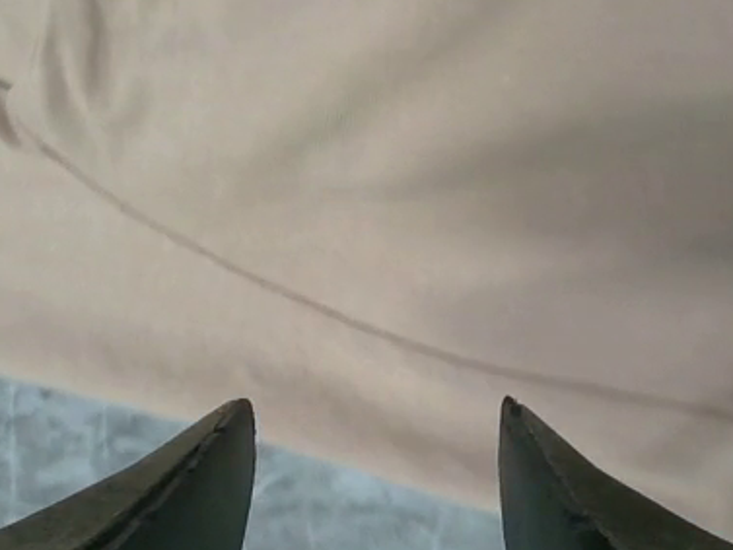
less depth (the spot at pixel column 422, row 131 vs the spot at pixel column 181, row 302): The spot at pixel column 422, row 131.
sensor-to-spot at pixel column 523, row 414 distance: 13.1 cm.
distance from the spot at pixel column 45, row 298 to the spot at pixel column 181, row 302: 4.7 cm.
